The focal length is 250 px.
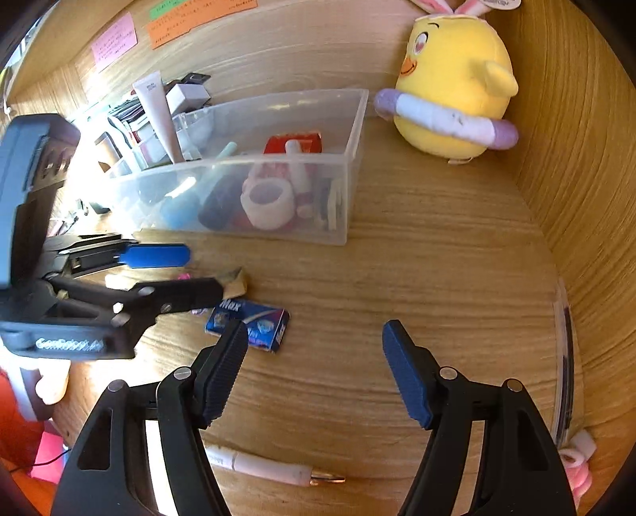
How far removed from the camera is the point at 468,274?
0.146 metres

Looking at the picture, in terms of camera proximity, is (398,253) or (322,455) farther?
(398,253)

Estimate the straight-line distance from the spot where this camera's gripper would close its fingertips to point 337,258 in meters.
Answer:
0.060

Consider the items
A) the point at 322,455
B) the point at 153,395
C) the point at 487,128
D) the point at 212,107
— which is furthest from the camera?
the point at 212,107

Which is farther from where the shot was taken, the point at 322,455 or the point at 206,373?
the point at 322,455

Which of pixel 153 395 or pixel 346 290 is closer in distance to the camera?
pixel 153 395

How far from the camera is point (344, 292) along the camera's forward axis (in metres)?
0.153

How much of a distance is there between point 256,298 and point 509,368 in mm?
169

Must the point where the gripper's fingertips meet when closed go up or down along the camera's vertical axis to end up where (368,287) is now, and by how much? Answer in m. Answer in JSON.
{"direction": "up", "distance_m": 0.021}

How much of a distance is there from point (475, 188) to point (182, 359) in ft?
0.948

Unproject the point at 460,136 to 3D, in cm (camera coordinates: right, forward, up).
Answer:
(11.7, 15.1, 10.1)

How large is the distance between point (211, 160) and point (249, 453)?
0.171 m

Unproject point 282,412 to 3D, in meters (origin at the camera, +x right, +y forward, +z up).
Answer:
(-0.016, 0.113, -0.079)

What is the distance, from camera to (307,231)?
172mm

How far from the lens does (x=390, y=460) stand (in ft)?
0.290

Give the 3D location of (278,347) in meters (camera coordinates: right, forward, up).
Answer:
(-0.020, 0.136, -0.049)

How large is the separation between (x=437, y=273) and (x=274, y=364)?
11.8cm

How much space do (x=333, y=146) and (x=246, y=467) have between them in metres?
0.299

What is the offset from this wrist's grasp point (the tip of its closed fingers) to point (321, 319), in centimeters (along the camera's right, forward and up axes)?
(0.4, 1.5, 0.3)

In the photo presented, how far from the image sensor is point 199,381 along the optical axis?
0.225ft

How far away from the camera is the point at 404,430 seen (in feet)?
0.320

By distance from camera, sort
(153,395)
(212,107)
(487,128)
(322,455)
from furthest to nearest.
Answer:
1. (212,107)
2. (487,128)
3. (322,455)
4. (153,395)

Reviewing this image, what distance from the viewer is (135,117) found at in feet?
0.848

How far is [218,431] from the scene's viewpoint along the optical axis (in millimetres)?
107

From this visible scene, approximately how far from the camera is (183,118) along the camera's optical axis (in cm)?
26.2

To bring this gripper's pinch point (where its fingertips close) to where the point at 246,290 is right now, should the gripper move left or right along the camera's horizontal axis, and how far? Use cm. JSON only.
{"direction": "left", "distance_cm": 4.7}

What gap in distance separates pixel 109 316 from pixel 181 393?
4.7 cm
